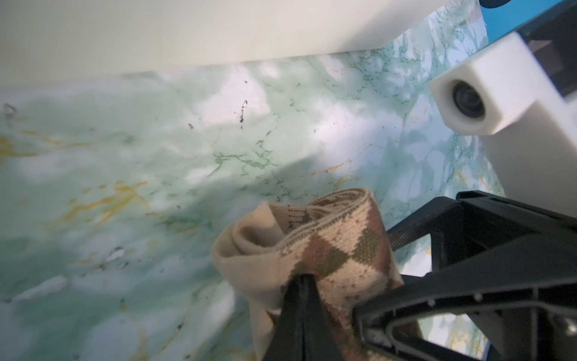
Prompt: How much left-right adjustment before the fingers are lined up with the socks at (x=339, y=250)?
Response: Looks like 0.6 inches right.

